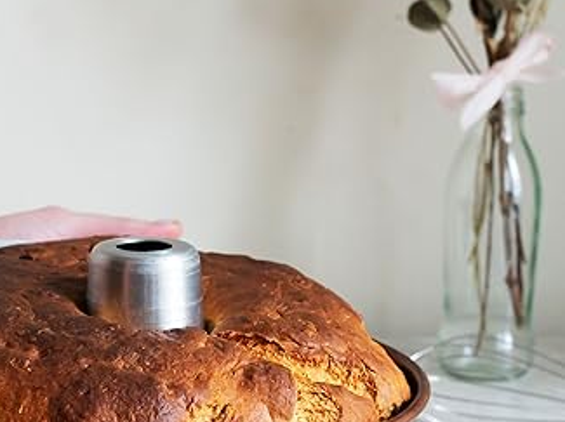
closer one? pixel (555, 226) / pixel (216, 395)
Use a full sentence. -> Between pixel (216, 395) and pixel (555, 226), the nearer to the camera turns out to be pixel (216, 395).
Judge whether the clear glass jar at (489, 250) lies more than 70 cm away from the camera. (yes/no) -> yes
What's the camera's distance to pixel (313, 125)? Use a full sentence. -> The camera sees pixel (313, 125) at a depth of 160 cm.
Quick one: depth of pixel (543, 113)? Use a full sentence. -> The estimated depth of pixel (543, 113) from the camera is 163 cm.
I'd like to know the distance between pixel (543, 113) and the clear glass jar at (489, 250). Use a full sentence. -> The segment joining pixel (543, 113) and the clear glass jar at (489, 250) has a length of 14 cm.
